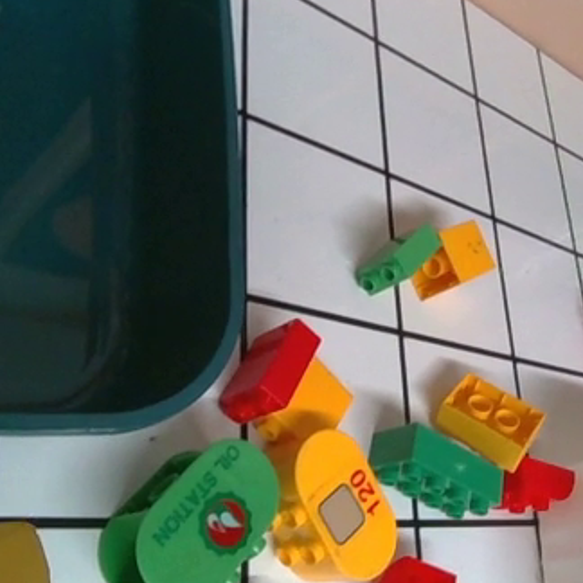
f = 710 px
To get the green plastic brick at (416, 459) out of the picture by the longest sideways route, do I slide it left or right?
left
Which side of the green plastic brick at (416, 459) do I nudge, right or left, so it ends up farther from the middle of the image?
left
